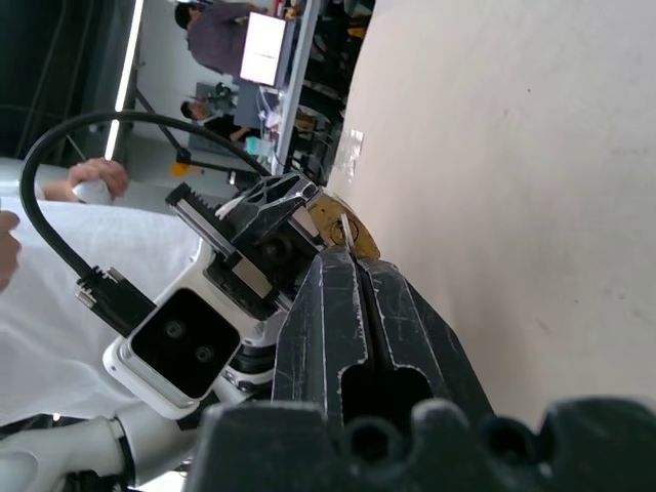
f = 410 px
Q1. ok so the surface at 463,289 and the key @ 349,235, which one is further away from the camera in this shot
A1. the surface at 463,289

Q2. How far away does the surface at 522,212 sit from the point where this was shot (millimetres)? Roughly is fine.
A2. 198 millimeters

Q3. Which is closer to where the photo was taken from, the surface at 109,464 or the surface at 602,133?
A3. the surface at 602,133

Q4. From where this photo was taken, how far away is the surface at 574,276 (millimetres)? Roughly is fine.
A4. 162 millimeters

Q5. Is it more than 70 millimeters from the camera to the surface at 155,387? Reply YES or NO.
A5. YES

